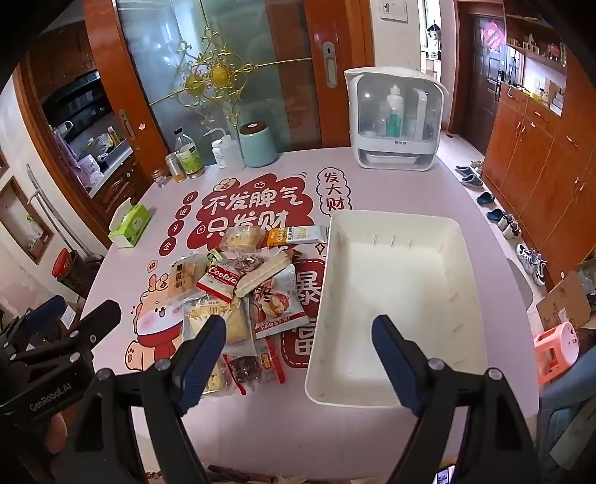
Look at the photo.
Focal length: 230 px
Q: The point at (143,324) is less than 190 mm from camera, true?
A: no
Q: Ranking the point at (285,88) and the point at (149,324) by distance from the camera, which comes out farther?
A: point at (285,88)
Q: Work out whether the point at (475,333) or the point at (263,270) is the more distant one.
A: point at (263,270)
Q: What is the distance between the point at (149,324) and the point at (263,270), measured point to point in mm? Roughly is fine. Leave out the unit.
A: 291
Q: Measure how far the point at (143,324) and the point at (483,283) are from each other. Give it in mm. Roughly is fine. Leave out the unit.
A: 731
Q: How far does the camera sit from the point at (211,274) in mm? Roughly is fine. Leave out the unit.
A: 391
